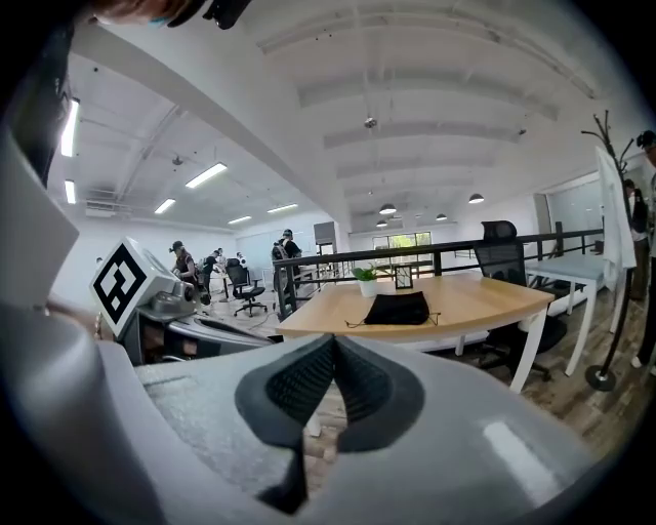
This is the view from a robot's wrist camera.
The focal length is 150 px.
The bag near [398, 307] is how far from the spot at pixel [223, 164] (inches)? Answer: 131.7 in
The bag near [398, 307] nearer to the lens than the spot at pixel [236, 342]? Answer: no
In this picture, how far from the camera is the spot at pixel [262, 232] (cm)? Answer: 595.0 cm
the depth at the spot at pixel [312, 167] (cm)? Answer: 260.3 cm
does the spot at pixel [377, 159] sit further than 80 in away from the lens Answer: yes
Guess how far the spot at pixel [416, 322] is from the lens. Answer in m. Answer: 0.464 m
